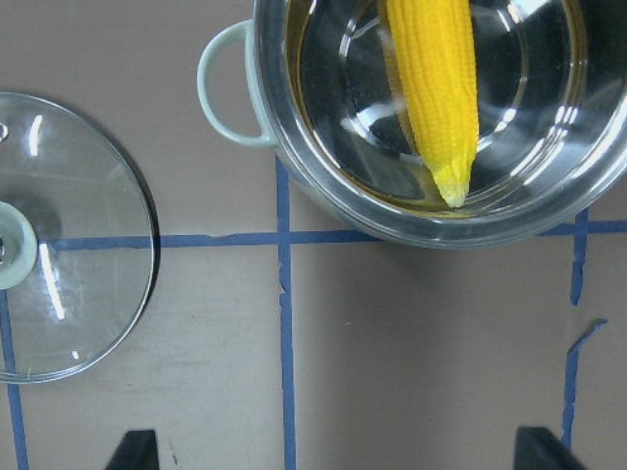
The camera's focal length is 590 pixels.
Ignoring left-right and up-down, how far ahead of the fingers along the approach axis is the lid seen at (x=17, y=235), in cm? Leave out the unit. 30.4
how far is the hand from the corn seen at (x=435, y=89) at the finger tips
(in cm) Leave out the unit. 28.3
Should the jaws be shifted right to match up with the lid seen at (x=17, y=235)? Nope
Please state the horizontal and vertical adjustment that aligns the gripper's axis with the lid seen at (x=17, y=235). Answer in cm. 23.1 to the left, 2.7 up
